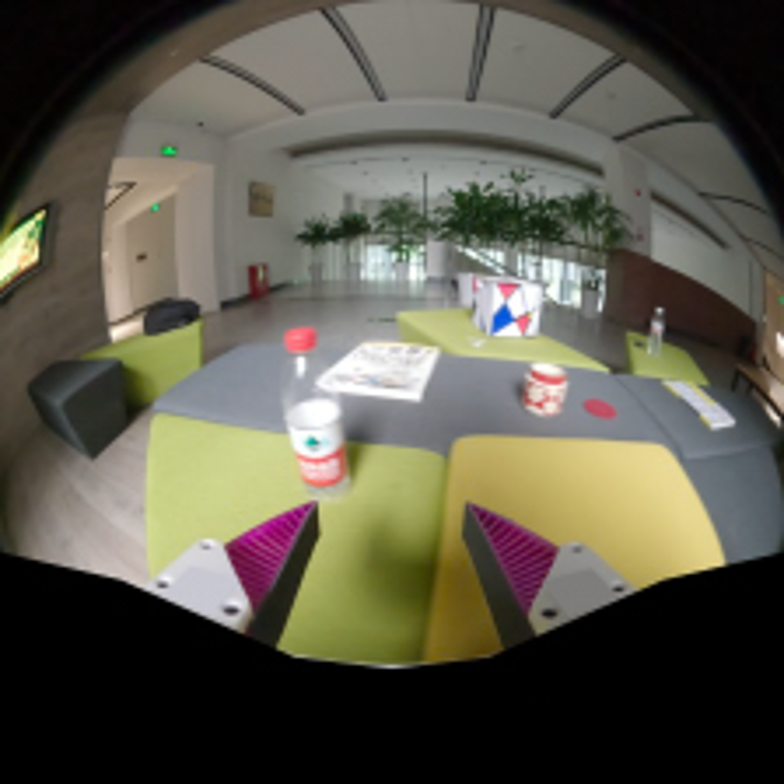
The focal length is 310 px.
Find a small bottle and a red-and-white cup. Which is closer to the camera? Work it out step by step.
Small bottle: at (313, 418), depth ≈ 33.1 cm
Red-and-white cup: at (544, 386), depth ≈ 56.0 cm
Compare the depths: 33.1 < 56.0
Closer to the camera: small bottle
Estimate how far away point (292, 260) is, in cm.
602.9
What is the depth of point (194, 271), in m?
3.874
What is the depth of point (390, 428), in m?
0.558
